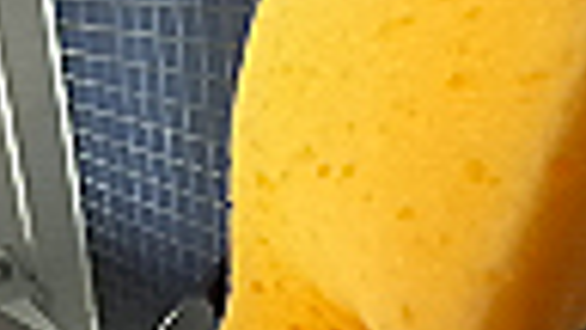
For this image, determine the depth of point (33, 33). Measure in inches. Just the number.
41.6
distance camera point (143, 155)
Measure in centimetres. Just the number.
99.5
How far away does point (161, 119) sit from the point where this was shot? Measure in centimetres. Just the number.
92.7
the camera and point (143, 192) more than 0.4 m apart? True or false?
True
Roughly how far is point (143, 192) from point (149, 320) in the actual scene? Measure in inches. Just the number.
11.6
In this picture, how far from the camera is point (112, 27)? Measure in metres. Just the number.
0.947
